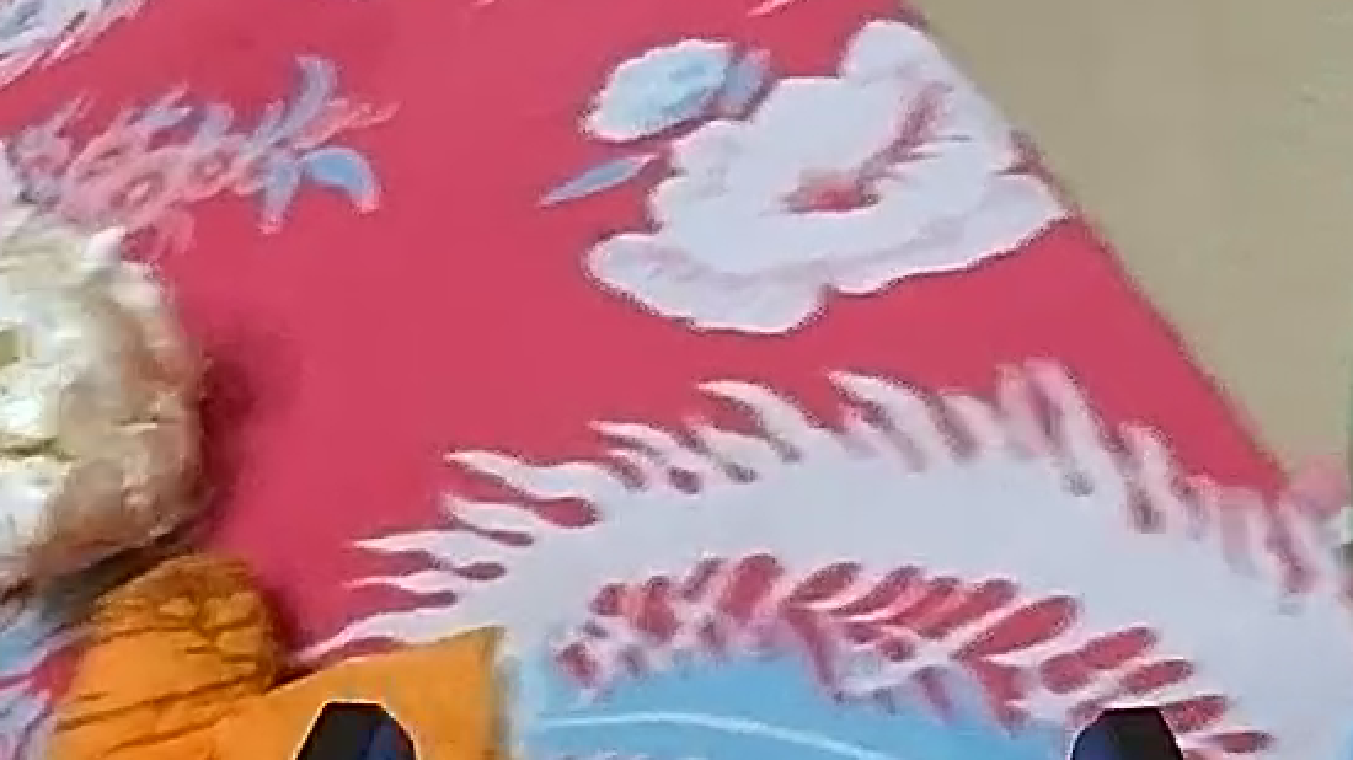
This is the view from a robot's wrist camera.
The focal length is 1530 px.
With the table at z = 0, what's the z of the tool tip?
Around 41 mm.
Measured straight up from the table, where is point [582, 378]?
Around 0 mm.
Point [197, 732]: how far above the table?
Around 18 mm.
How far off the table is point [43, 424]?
Around 35 mm.
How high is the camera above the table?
Around 159 mm.
